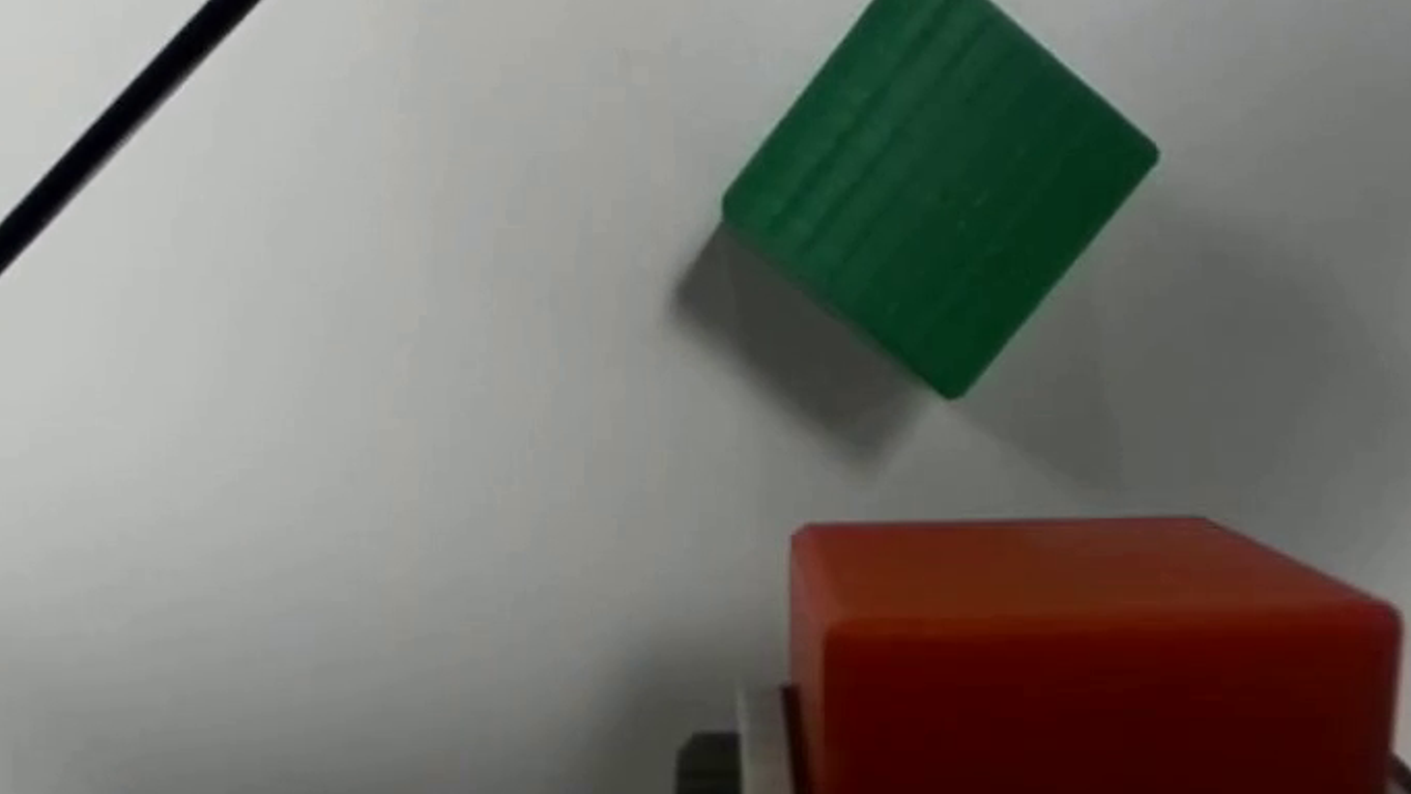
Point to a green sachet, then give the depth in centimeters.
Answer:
no green sachet in view
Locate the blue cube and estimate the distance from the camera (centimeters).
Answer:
not found
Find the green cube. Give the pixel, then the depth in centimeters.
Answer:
column 943, row 173, 22 cm
